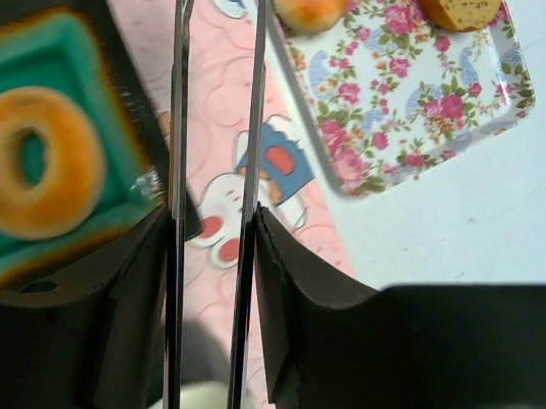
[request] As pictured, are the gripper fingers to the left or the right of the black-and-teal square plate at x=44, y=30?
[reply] right
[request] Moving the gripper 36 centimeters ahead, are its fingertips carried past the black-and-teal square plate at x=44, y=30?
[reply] Yep.
